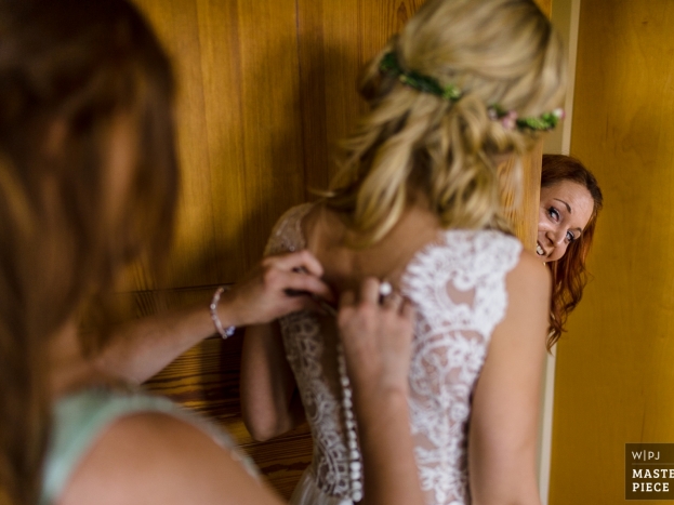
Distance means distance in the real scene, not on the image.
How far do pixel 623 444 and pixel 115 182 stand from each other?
81.5 inches

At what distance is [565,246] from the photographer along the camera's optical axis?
71.2 inches

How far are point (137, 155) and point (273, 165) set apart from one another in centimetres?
60

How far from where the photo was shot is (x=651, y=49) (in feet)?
5.46

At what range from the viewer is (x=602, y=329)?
6.55 ft

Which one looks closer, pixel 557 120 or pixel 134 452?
pixel 134 452

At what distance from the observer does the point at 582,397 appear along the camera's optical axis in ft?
6.96

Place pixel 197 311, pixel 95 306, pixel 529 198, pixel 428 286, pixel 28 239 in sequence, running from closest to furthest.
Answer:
pixel 28 239
pixel 95 306
pixel 428 286
pixel 197 311
pixel 529 198

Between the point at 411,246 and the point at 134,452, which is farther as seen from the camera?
the point at 411,246

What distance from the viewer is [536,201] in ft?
4.00

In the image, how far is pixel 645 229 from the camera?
5.84ft

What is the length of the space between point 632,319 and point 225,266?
1.47m

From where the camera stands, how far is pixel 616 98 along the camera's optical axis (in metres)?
1.77

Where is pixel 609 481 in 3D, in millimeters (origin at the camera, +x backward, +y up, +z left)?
(-2045, -851, -1011)

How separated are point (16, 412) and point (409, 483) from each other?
0.47 m

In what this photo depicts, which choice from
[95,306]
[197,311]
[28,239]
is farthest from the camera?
[197,311]

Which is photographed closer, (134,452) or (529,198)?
(134,452)

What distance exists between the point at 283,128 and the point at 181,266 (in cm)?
33

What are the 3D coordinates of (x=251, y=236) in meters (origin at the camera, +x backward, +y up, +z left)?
(-1.06, 0.03, 0.17)

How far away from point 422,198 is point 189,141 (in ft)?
1.53

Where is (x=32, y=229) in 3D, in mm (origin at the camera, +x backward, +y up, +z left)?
(-396, 17, 223)

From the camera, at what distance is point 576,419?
217 cm

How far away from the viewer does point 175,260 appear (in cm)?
103
